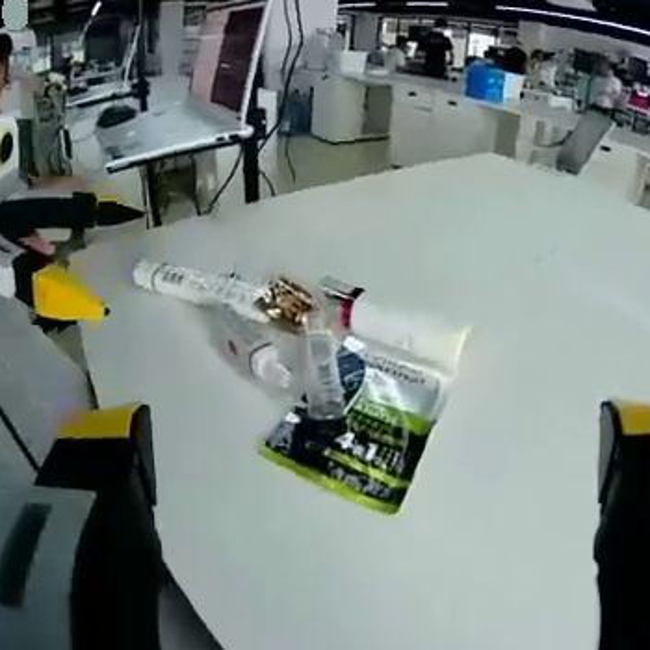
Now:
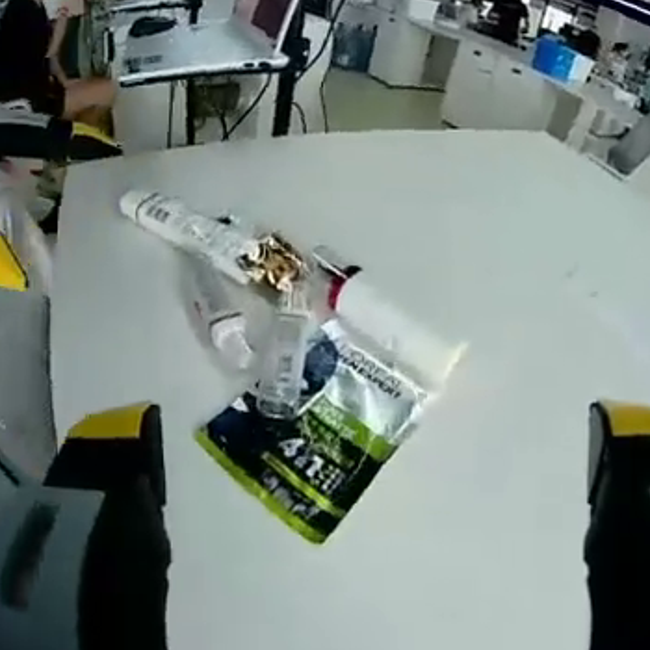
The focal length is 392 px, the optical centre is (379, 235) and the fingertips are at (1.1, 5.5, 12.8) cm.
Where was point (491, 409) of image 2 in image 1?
[504, 378]
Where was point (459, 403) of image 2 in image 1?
[479, 379]
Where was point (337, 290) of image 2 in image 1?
[348, 310]
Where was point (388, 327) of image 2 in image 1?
[400, 331]
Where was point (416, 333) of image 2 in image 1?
[425, 330]
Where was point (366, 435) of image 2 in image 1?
[406, 418]
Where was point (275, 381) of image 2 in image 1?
[320, 387]
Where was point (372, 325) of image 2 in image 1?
[385, 333]
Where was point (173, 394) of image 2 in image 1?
[229, 421]
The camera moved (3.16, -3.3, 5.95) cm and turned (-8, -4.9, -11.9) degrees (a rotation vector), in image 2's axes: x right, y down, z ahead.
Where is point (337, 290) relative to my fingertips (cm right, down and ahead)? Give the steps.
Same point in image 1: (348, 310)
Lens distortion: small
Without the rotation = (348, 310) rotated by (8, 4.9, 11.9) degrees = (373, 250)
Shift in y = 250 - 290 = -40 px
Pixels from centre = 250 - 235 = 15 px
Depth = (focal length * move down - pixels from centre * move ahead) / shift = (392 * (-3.3) - 15 * 5.95) / (-40) = (-1293.6 - 89.25) / (-40) = -1382.85 / (-40) = 34.6 cm
Right of the camera = (x - centre x) * depth / focal length = (337 - 379) * 34.6 / 392 = -3.7 cm
Down from the camera = (y - centre y) * depth / focal length = (290 - 235) * 34.6 / 392 = 4.9 cm
Offset = (right, down, depth) - fingertips = (-3.7, 4.9, 34.6) - (1.1, 5.5, 12.8) = (-4.8, -0.6, 21.8) cm
Would closing now pinch that exact spot? no
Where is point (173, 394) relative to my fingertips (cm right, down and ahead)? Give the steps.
Same point in image 1: (229, 421)
Lens distortion: too large to triangulate
Depth ~ 24.9 cm
Right of the camera ~ -15.5 cm
Down from the camera ~ 12.0 cm
Offset = (right, down, depth) - fingertips = (-15.5, 12.0, 24.9) - (1.1, 5.5, 12.8) = (-16.6, 6.5, 12.1) cm
Would closing now pinch that exact spot? no
